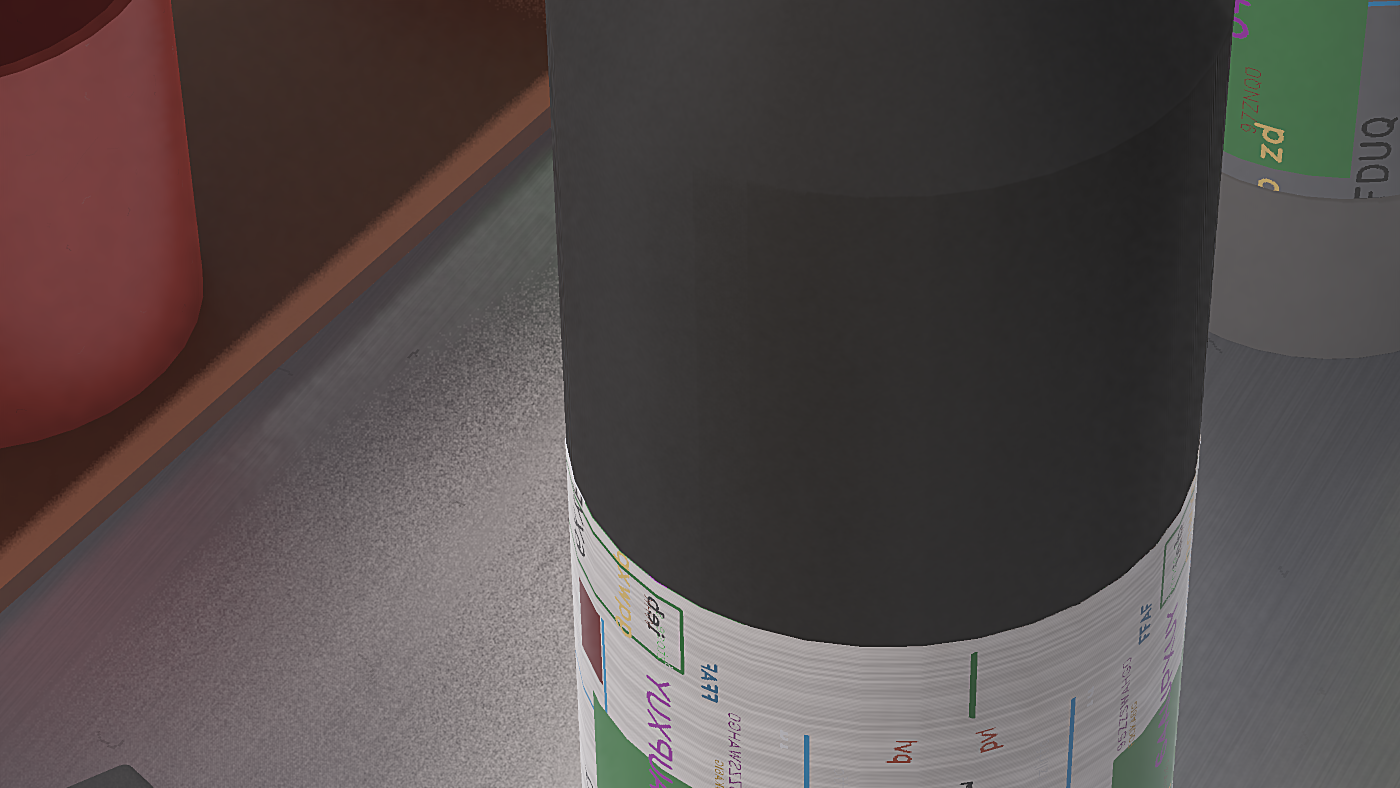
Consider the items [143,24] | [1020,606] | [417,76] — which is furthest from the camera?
[417,76]

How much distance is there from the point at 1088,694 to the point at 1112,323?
0.220 ft

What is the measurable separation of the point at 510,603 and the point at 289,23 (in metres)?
0.174

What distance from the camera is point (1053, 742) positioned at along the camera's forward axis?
2.023 feet

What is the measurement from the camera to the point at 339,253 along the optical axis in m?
0.887

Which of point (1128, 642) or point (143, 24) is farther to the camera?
point (143, 24)

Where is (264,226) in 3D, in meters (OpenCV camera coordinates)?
(-0.086, -0.033, 0.894)

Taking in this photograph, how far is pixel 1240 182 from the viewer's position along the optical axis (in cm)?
84.6

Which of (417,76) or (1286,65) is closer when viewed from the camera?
(1286,65)

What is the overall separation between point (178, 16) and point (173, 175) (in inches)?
4.24

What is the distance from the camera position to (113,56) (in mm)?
808

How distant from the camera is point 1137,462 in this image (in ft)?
1.944

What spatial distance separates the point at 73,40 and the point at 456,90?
0.140m

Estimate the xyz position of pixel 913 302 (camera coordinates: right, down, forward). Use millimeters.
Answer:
(26, -11, 555)

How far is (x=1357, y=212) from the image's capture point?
2.768ft

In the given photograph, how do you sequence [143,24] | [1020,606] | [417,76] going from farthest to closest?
[417,76] > [143,24] > [1020,606]

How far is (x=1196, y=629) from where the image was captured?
81.5 centimetres

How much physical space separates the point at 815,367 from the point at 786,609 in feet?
0.144

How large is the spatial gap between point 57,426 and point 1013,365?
0.325 m

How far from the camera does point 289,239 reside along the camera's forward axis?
0.891 m

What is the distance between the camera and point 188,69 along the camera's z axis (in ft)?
3.056

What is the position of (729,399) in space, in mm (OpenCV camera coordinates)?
(4, 1, 573)
